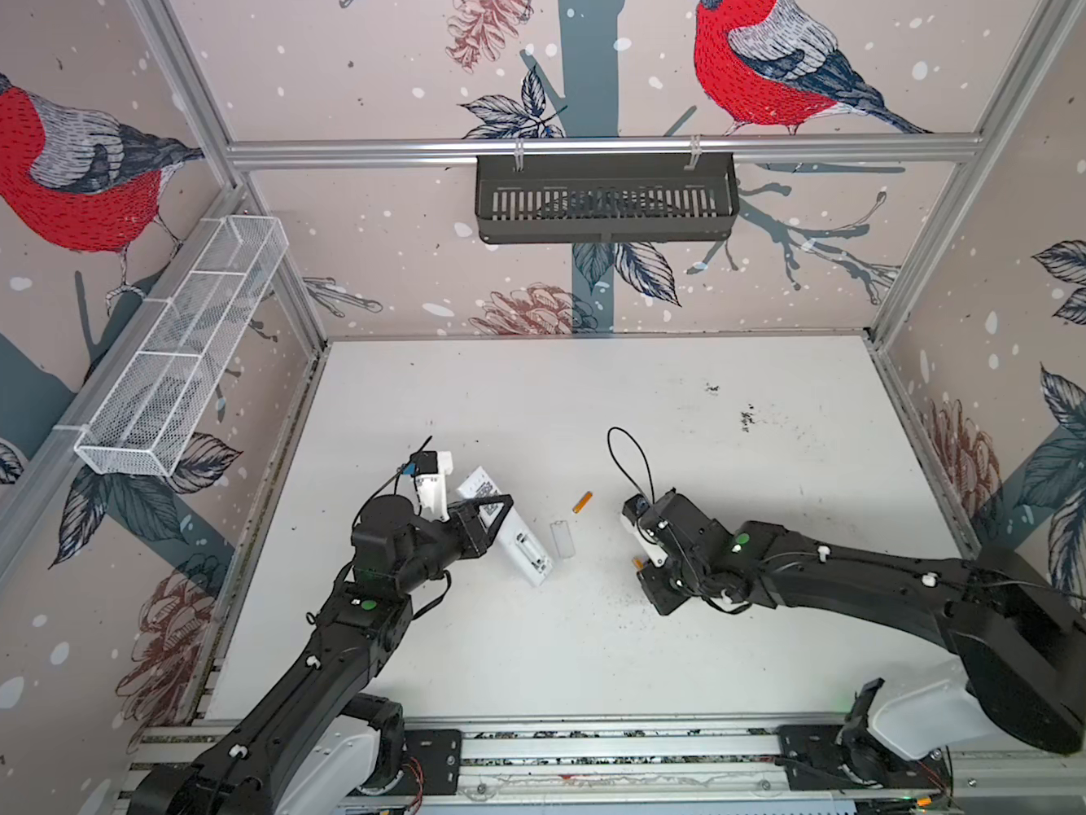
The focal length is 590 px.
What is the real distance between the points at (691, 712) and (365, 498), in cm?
53.1
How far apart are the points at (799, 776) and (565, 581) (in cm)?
38.7
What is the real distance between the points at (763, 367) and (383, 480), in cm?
83.7
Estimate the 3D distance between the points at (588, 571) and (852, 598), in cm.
45.5
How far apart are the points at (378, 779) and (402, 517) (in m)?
0.319
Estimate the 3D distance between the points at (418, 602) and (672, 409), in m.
0.601
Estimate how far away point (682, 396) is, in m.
1.158
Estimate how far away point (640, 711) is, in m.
0.792
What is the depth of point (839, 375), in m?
1.183
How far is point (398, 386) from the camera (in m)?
1.189
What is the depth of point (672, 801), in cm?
72.7
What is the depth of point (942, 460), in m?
1.078
